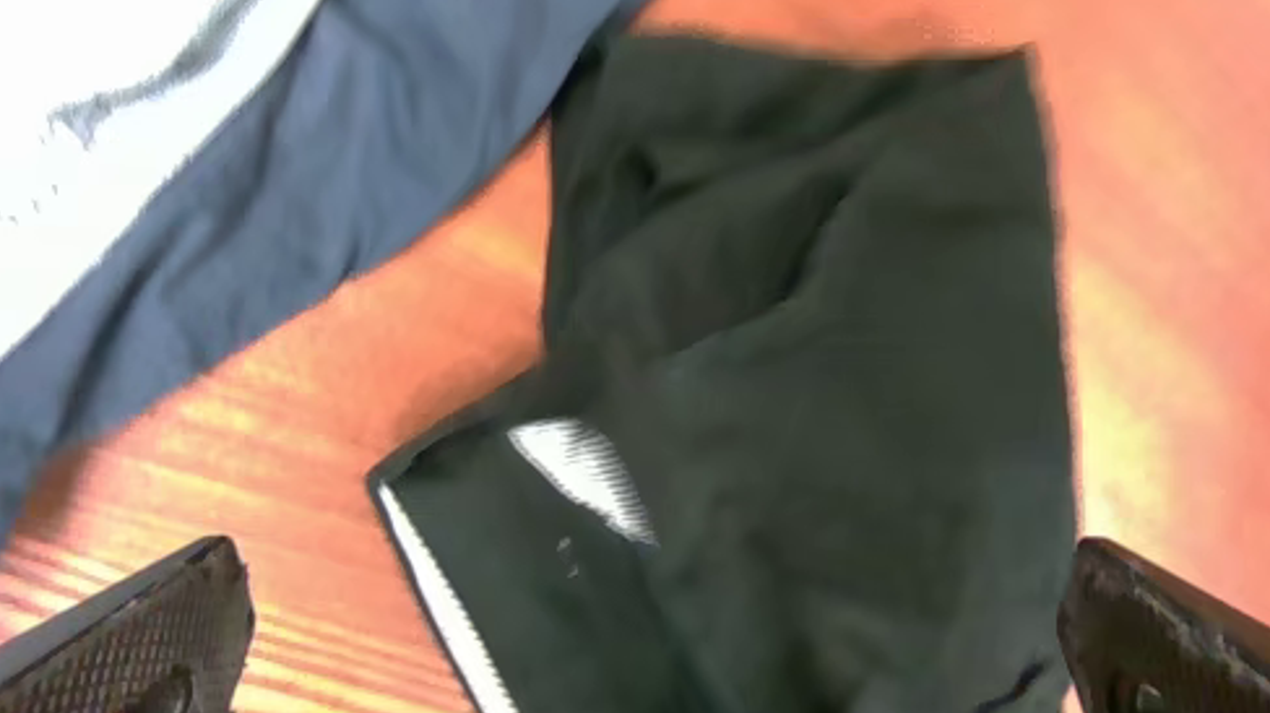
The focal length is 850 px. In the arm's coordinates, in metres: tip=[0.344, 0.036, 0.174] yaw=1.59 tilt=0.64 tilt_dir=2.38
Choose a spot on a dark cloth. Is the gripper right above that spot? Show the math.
Dark cloth: at (802, 370)
Where the gripper would land: (377, 375)
Offset right in the image ≈ 0.151 m
Offset up in the image ≈ -0.004 m
Image right, in the arm's axes = (cos(yaw), sin(yaw)) = (cos(1.59), sin(1.59)) = (-0.019, 1.000)
Image up, in the arm's axes = (-sin(yaw), cos(yaw)) = (-1.000, -0.019)
Move = offset right × image right + offset up × image up = 0.151 × (-0.019, 1.000) + (-0.004) × (-1.000, -0.019) = (0.001, 0.151) m
Goal = tip + move = (0.344, 0.036) + (0.001, 0.151) = (0.345, 0.187) m
Distance to move = √(0.001² + 0.151²) = 0.151 m
Lined up (within 0.02 m)? 0.151 ≥ 0.02, so no
